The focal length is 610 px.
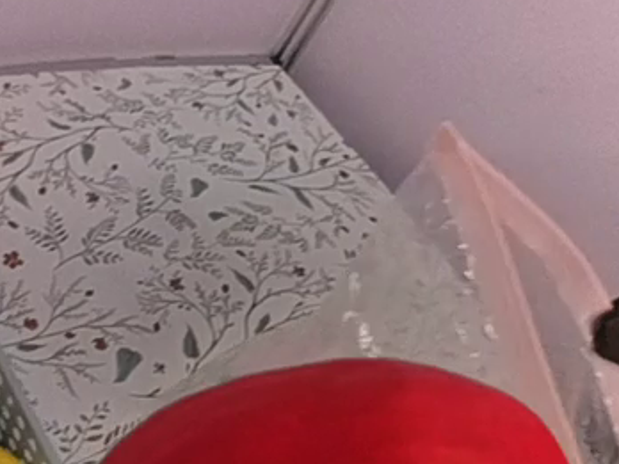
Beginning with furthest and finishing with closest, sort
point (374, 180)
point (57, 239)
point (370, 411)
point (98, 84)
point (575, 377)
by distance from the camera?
point (374, 180) > point (98, 84) > point (57, 239) > point (575, 377) > point (370, 411)

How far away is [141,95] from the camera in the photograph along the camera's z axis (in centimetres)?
66.5

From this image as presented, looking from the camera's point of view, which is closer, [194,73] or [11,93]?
[11,93]

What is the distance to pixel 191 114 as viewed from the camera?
687 millimetres

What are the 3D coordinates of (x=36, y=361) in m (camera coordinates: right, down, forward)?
(-0.197, 0.091, 0.400)

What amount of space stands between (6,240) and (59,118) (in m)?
0.173

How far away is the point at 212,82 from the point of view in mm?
755

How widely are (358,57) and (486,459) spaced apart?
84.2 cm

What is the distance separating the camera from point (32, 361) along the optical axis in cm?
39.8

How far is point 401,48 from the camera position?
805mm

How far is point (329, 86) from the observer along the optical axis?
892mm

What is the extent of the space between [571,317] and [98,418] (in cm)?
32.8

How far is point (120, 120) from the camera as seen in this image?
61.8cm

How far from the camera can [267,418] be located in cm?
6.3

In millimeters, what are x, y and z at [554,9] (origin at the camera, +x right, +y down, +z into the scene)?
(291, -271, 658)

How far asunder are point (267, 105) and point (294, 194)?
161 mm

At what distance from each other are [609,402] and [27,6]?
62.0 cm

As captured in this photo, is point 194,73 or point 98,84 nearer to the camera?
point 98,84

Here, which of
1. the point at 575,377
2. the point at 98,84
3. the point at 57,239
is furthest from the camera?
the point at 98,84

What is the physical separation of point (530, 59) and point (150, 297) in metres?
0.522

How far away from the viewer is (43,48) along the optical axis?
0.619 meters

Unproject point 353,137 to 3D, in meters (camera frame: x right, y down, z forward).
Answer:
(0.063, -0.138, 0.880)

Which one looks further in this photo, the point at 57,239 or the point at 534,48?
the point at 534,48
